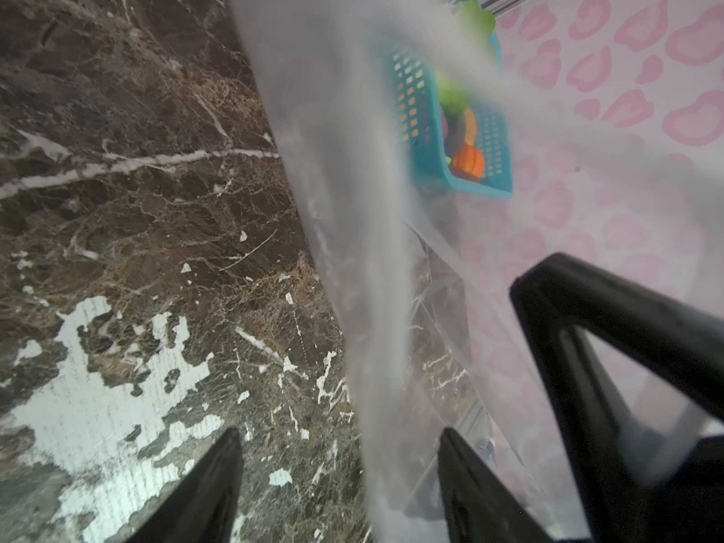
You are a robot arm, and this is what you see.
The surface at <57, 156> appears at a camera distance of 15 cm.
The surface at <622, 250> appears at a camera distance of 58 cm.
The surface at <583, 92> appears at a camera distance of 58 cm.
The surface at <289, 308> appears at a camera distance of 28 cm.
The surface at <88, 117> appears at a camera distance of 16 cm.
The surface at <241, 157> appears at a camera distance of 25 cm.
